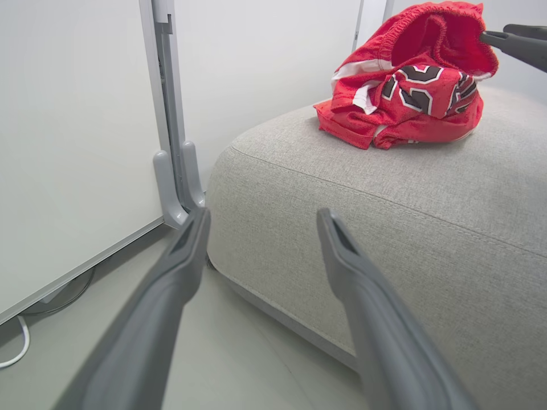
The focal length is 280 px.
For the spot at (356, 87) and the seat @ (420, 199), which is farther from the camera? the spot at (356, 87)
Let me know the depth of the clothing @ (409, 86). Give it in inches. about 12.0 in
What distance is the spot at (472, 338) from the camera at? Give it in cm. about 26.7 cm
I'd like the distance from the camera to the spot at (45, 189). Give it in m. about 0.440 m
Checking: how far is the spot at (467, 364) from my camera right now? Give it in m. about 0.279 m
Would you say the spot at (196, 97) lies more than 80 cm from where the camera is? nope
